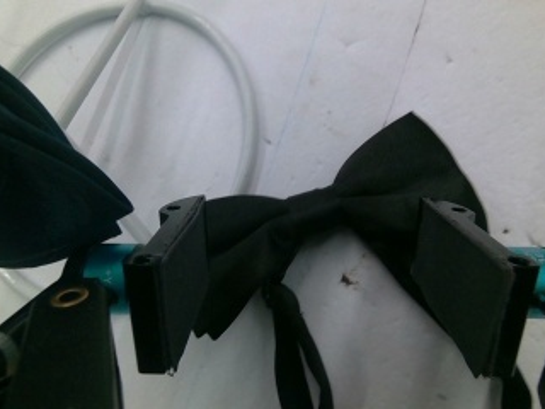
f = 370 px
Need the closer of point x=36, y=311 and point x=300, y=113 to the camera.
A: point x=300, y=113
B: point x=36, y=311
Answer:
B: point x=36, y=311
Which is nearer to the camera, would you say: point x=368, y=121 or point x=19, y=239?
A: point x=368, y=121
B: point x=19, y=239
Answer:
B: point x=19, y=239
In this image, which is closer: point x=285, y=363 or point x=103, y=254?
A: point x=103, y=254
B: point x=285, y=363
Answer:
A: point x=103, y=254
Range to point x=246, y=254?
A: 18.7 inches
B: 9.2 inches
C: 38.1 inches
D: 4.5 inches
Answer:
D: 4.5 inches
Give me the direct distance from point x=19, y=239 to point x=103, y=254.
Answer:
0.6 inches
